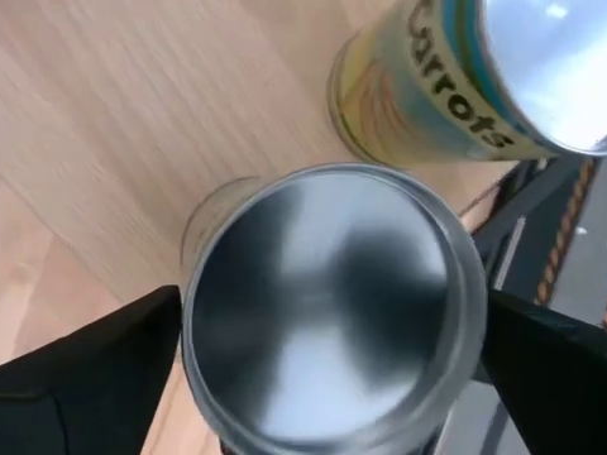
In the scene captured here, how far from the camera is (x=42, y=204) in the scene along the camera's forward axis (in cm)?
15.6

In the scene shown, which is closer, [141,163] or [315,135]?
[141,163]

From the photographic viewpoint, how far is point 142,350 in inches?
3.25

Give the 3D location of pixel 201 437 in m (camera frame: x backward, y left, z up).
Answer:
(-0.327, 0.082, -0.170)

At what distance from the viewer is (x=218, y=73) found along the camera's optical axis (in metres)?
0.171

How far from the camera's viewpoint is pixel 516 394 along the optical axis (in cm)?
9.0

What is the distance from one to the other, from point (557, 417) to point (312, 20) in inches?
6.65

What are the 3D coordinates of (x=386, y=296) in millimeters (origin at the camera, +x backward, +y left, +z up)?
(-102, -20, -17)

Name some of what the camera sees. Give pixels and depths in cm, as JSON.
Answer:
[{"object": "silver-topped can", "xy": [325, 303], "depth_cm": 9.9}]

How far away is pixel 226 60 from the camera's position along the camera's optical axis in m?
0.172

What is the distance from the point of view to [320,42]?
18.3 centimetres

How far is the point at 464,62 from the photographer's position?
0.101 meters

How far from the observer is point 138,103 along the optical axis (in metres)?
0.163

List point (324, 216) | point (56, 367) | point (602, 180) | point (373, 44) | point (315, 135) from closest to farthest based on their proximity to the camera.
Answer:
point (56, 367), point (324, 216), point (373, 44), point (315, 135), point (602, 180)

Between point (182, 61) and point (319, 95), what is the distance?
0.060 m

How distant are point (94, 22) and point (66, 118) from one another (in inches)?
1.52

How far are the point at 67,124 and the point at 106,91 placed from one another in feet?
0.065

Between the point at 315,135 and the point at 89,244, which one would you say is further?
the point at 315,135
